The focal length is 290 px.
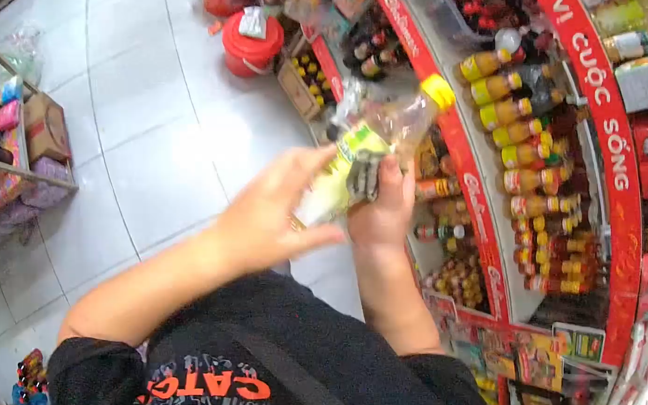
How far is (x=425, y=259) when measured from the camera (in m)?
0.985

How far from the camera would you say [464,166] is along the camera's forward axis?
0.640 metres

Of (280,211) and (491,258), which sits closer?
(280,211)

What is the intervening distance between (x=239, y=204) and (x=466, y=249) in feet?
3.310

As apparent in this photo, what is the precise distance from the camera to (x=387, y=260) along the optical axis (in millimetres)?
287

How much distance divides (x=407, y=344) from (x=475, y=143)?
1.630ft

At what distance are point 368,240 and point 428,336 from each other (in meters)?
0.180

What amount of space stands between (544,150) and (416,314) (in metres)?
0.519

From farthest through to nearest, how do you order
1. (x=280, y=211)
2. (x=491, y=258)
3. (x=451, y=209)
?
(x=451, y=209) > (x=491, y=258) > (x=280, y=211)

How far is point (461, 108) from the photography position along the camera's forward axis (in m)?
0.593

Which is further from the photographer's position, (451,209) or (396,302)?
(451,209)

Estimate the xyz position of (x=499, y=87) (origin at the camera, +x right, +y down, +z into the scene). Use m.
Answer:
(0.395, -0.267, 0.526)

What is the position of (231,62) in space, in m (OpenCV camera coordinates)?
(-0.440, -0.658, 1.186)

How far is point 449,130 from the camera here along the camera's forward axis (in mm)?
636

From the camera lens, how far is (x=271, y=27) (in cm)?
113.9

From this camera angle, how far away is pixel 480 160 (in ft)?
1.977

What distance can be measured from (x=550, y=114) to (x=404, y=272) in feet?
1.940

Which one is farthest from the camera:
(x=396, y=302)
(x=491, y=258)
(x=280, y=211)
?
(x=491, y=258)

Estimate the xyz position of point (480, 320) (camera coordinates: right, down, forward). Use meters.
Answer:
(0.480, 0.364, 0.732)

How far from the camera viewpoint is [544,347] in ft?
1.718

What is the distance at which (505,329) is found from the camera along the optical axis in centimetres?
64.8

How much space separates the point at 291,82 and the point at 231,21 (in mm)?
434
